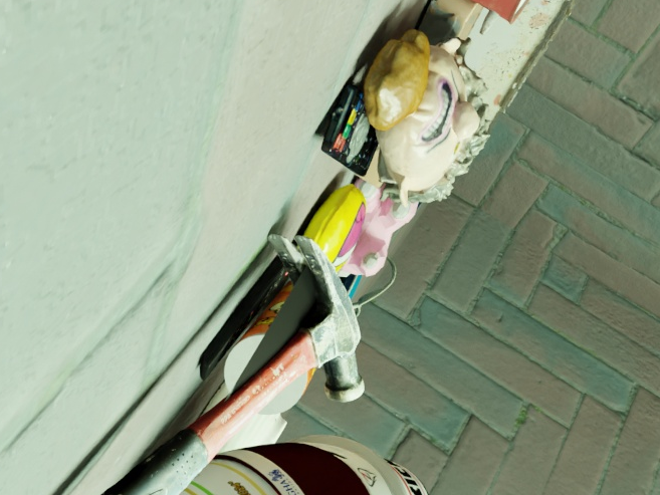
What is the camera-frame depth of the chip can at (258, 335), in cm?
77.7
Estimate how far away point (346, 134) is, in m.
0.62
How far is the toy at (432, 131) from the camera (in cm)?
62.8
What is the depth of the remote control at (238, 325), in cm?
70.8
